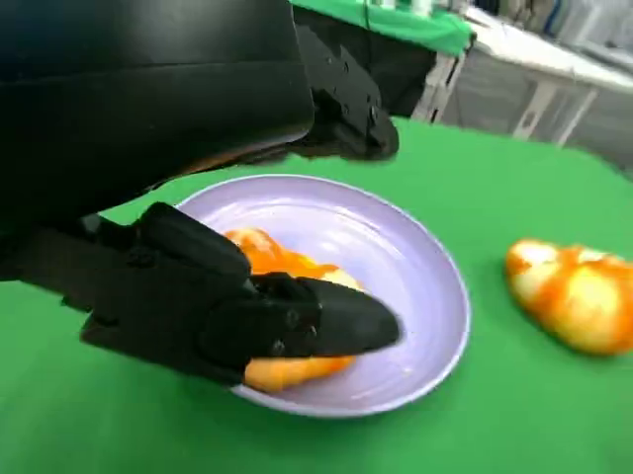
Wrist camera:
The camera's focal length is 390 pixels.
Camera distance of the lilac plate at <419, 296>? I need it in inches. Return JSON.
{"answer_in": 10.3}
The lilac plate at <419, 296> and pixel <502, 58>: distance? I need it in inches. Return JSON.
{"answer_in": 39.6}
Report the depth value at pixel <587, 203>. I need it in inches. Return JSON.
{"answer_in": 18.1}
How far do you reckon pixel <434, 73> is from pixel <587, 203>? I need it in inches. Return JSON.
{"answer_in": 24.7}
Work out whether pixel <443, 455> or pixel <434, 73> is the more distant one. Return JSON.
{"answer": "pixel <434, 73>"}
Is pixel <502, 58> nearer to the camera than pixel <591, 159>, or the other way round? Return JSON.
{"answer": "pixel <591, 159>"}
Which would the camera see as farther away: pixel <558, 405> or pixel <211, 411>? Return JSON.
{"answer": "pixel <558, 405>"}
